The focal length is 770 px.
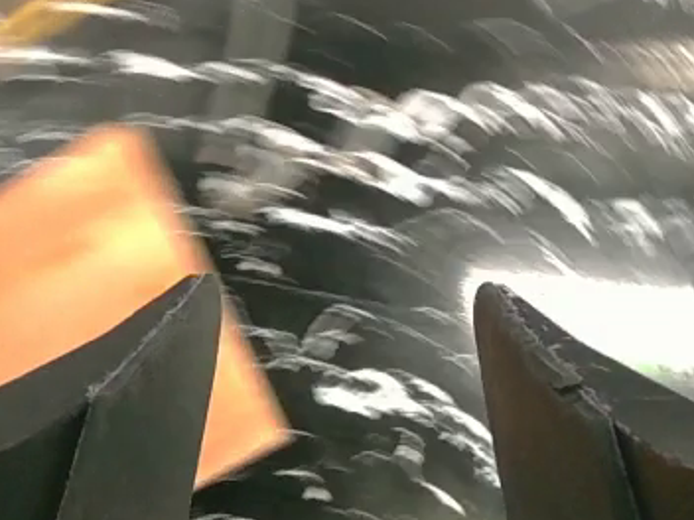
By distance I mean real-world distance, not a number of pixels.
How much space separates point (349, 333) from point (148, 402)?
36.3 centimetres

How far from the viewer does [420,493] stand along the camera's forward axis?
0.446 m

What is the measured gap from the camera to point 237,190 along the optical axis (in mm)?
488

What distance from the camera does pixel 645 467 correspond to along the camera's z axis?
7.0 cm

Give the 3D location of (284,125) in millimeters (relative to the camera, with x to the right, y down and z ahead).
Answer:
(-40, -87, 491)

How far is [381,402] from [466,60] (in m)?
0.219

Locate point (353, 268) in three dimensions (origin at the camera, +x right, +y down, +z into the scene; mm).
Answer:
(4, 5, 471)

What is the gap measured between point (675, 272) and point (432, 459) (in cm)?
17.7

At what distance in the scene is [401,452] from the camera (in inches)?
17.75

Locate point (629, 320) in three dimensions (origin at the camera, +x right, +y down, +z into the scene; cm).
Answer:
(16.3, 3.4, 44.4)

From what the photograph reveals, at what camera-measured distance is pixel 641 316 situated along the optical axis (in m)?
0.443

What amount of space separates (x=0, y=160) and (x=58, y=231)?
7.5cm

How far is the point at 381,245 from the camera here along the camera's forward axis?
47.0 centimetres

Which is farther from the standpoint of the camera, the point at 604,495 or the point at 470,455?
the point at 470,455

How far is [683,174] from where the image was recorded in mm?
452

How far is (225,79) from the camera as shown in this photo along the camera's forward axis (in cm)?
50.1

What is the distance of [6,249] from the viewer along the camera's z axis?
491 mm

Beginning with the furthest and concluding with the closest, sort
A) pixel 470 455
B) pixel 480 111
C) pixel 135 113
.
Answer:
pixel 135 113, pixel 480 111, pixel 470 455

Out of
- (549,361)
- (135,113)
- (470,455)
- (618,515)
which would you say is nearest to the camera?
(618,515)

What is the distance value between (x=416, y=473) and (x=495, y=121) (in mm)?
216

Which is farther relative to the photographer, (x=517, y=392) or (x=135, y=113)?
(x=135, y=113)
